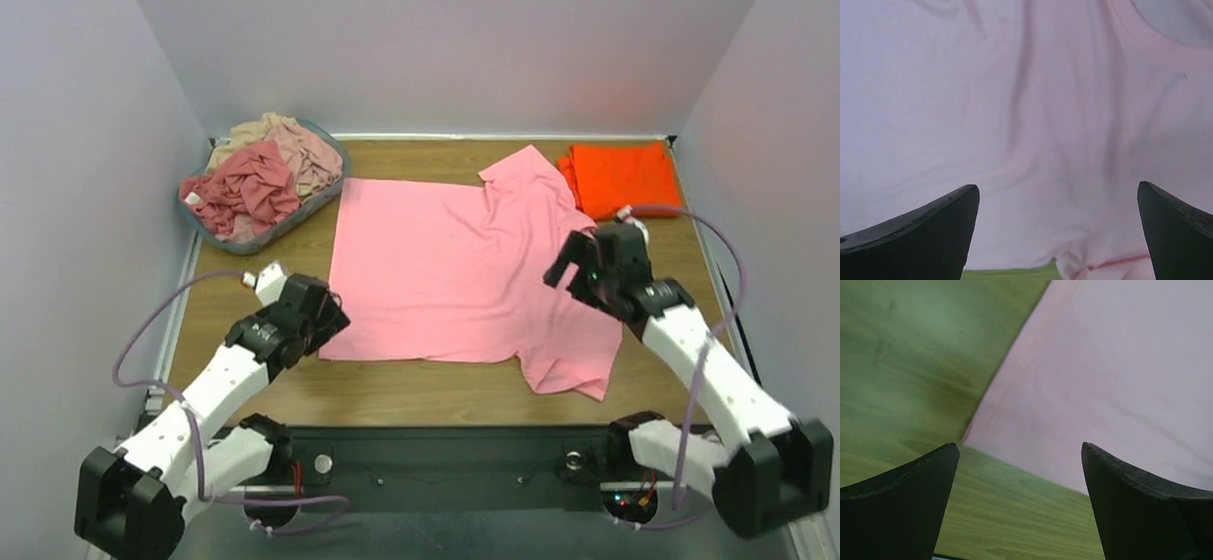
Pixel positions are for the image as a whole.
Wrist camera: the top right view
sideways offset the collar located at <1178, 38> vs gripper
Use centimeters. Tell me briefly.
Best guess: 9.6cm to the right.
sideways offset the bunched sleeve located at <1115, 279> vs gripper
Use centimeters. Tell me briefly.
Best guess: 5.3cm to the right.
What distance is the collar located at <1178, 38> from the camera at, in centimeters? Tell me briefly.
About 22.2cm.
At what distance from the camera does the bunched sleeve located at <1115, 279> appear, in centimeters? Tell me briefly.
Estimated at 27.7cm.
